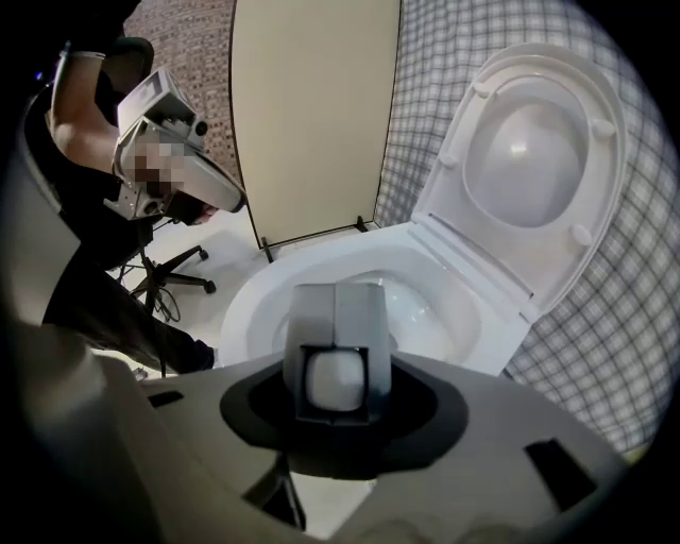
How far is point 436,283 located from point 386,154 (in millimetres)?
986

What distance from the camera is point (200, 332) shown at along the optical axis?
0.56 meters

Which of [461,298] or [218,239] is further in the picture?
[218,239]

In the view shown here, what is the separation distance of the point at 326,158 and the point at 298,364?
3.288ft

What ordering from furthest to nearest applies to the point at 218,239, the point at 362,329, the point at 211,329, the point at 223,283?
the point at 218,239, the point at 223,283, the point at 211,329, the point at 362,329

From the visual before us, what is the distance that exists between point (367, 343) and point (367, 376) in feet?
0.05

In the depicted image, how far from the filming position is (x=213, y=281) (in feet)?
2.52

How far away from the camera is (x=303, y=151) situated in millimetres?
721

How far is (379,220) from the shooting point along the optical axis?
114.5 cm

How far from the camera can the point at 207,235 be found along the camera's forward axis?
1090 mm

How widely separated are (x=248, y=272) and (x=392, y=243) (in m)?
0.81

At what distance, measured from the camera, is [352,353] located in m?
0.07

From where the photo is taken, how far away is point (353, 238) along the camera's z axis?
34.8cm

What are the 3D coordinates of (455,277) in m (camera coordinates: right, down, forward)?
(0.228, 0.015, 0.283)

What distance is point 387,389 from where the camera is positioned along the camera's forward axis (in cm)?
6.1

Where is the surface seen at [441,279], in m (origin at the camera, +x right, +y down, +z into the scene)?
(0.215, 0.020, 0.313)

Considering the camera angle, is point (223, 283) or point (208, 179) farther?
point (223, 283)

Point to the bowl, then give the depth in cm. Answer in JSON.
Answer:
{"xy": [255, 303], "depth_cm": 21.4}
